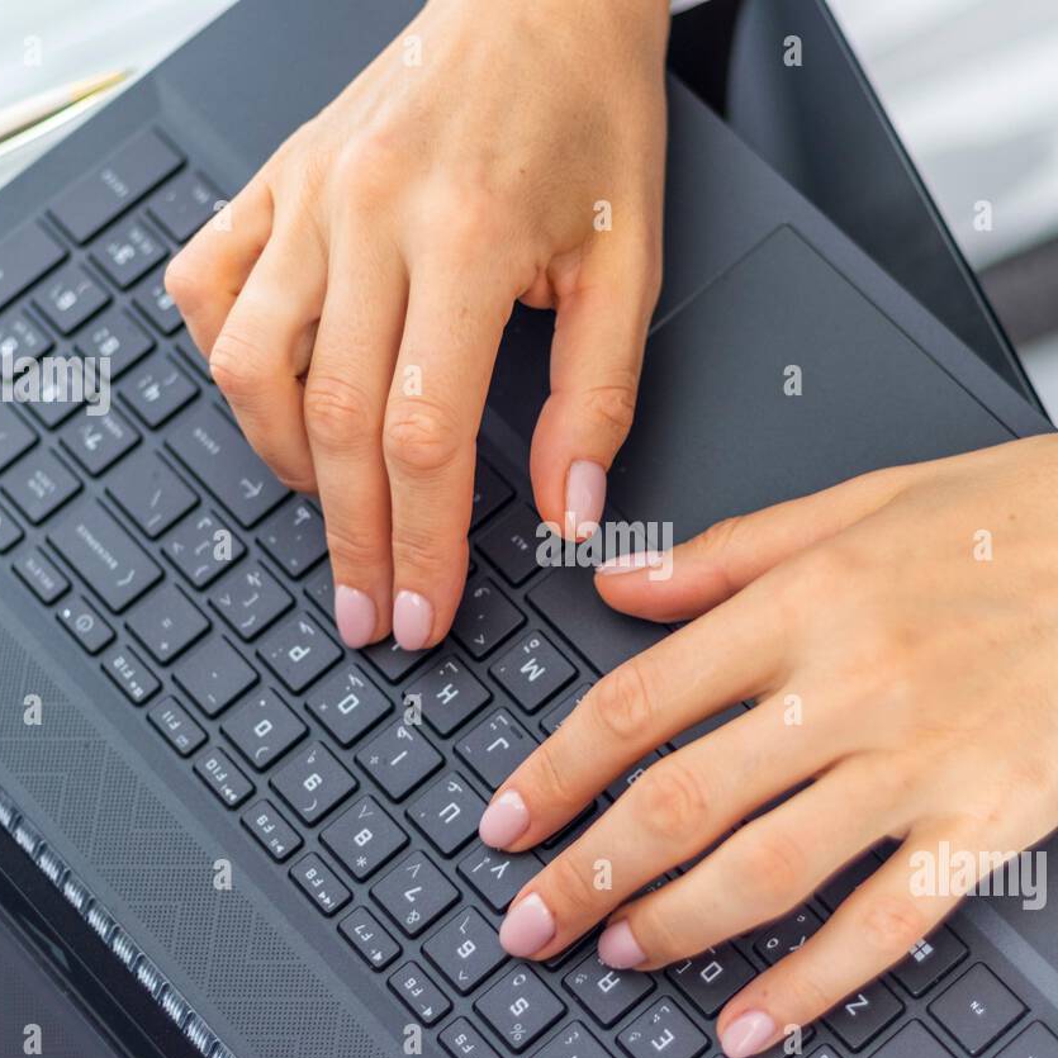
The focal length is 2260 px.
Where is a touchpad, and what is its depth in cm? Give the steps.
Position in the image: (781, 394)
Opposite edges: (632, 431), (929, 357)
Size in pixels = sqrt((929 - 632)^2 + (431 - 357)^2) = 306 px
Physical size: about 7.5 cm
Depth = focal length * physical size / size in pixels = 2260 * 7.5 / 306 = 55.4 cm
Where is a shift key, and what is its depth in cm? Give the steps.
Position in the image: (226, 465)
Opposite edges: (183, 417), (269, 509)
Size in pixels = sqrt((269 - 183)^2 + (509 - 417)^2) = 126 px
Physical size: about 3.2 cm
Depth = focal length * physical size / size in pixels = 2260 * 3.2 / 126 = 57.4 cm
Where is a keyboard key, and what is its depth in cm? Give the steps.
Position in the image: (114, 185)
Opposite edges: (61, 224), (169, 143)
Size in pixels = sqrt((169 - 61)^2 + (224 - 143)^2) = 135 px
Physical size: about 3.5 cm
Depth = focal length * physical size / size in pixels = 2260 * 3.5 / 135 = 58.6 cm
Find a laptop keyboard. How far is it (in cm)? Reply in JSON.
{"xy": [355, 722], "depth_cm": 53.9}
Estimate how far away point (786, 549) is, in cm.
54.1
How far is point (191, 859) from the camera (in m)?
0.53
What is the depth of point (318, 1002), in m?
0.52
